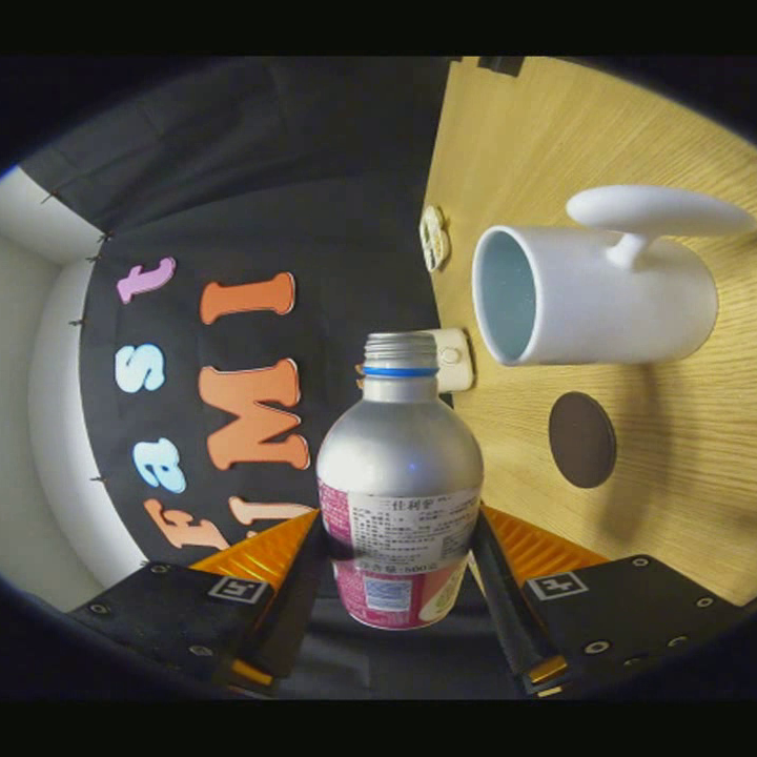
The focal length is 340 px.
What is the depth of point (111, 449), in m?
0.86
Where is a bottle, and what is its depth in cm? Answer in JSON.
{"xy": [401, 455], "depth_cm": 10.5}
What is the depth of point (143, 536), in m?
0.92
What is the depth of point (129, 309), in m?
0.79
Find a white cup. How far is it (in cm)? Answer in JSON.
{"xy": [592, 295], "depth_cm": 8.5}
